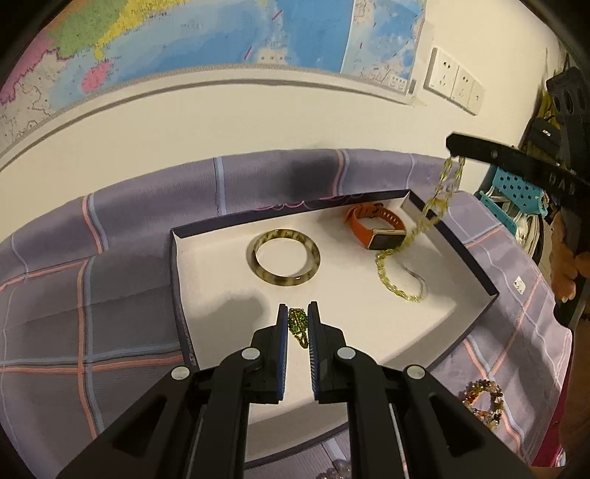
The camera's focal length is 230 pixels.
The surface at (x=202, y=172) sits 22.9 cm from the camera.
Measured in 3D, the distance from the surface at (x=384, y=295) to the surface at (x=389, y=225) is 10.4 cm.
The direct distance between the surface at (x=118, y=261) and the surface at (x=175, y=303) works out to 10.6 cm.
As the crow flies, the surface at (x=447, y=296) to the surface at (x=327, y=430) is 18.4 cm.
